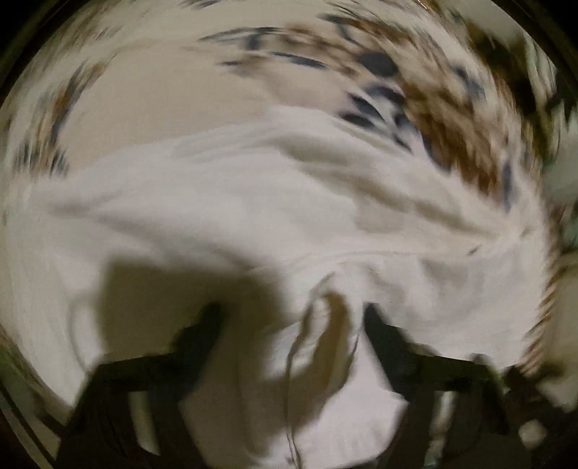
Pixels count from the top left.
> Is a floral bedspread visible?
yes
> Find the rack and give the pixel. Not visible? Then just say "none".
none
> Give the depth of the point at [423, 229] relative to the camera. (Unit: centimetres) Tell me briefly.
13.1 centimetres, roughly.
